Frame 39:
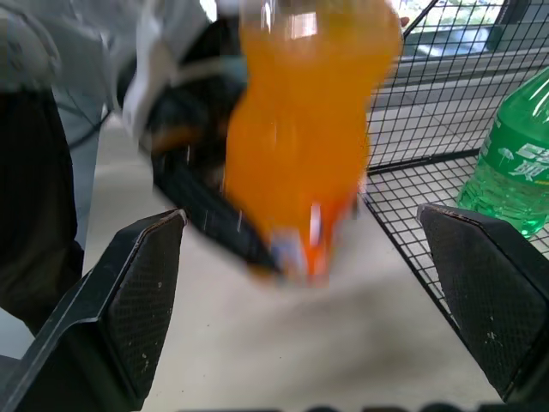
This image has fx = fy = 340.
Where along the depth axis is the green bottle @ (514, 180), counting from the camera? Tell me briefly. Close to 221 mm.
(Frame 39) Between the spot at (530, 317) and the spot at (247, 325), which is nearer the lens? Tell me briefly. Pretty sure it's the spot at (530, 317).
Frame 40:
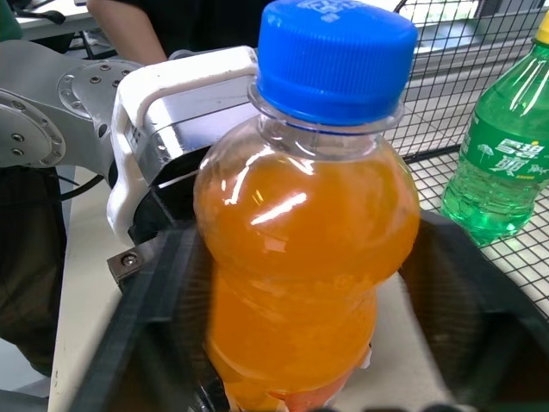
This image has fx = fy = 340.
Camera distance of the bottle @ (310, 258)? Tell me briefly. Somewhere near 70 mm.
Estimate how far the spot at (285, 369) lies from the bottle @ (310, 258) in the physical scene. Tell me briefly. Just about 50 mm.
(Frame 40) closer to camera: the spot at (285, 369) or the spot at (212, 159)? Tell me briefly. The spot at (212, 159).
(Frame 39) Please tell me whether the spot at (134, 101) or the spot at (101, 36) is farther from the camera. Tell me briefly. The spot at (101, 36) is further away.
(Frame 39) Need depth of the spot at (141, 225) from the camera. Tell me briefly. Maybe 80 mm.
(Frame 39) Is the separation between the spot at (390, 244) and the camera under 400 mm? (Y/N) Y.
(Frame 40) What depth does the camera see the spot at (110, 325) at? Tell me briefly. The camera is 60 mm from the spot at (110, 325).
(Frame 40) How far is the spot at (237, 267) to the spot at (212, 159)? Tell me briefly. Around 27 mm.
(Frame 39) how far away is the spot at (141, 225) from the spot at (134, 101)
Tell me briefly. 80 mm or so.
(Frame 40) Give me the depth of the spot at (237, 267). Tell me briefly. It's roughly 75 mm from the lens.
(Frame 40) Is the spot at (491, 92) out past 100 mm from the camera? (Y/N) Y.
